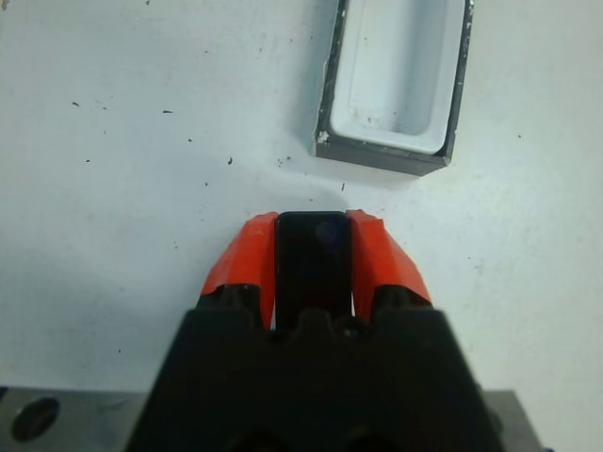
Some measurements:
How far is the surface at (x=177, y=290) from me, looking through this camera, in centimeters? Digits only.
11.2
I'm checking: the surface at (x=560, y=97) further than 20 cm from the camera?
no
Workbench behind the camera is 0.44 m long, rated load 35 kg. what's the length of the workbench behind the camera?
0.44 m
Which one is closer to the lens, the box seen at (x=386, y=156) or the surface at (x=474, y=298), in this image?
box seen at (x=386, y=156)
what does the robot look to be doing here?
It seems to be picking up or placing a dark rectangular object on a white surface.
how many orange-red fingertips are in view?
There are two orange-red fingertips.
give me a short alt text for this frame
Gripper with a dark block near an open white-lined box
Please tell me the depth of the surface at (x=494, y=147) as seen from the camera. [centimeters] Digits only.
12.3
